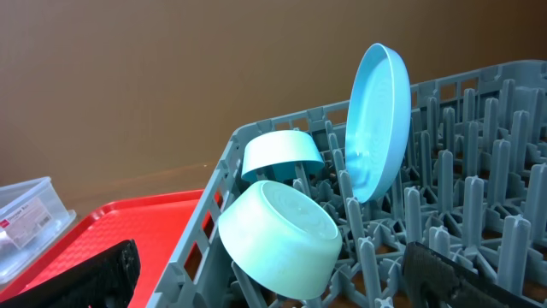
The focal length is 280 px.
Report fingertip-to-pale blue plate at pixel (379,112) range. Report lengths in centimetres. Leave out the unit. 30.4
